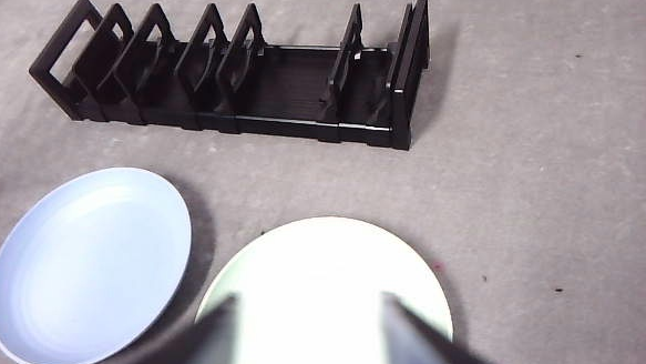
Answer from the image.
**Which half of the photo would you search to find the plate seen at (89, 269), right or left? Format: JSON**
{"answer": "left"}

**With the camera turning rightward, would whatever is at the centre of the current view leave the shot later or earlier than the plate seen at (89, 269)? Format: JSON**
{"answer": "later"}

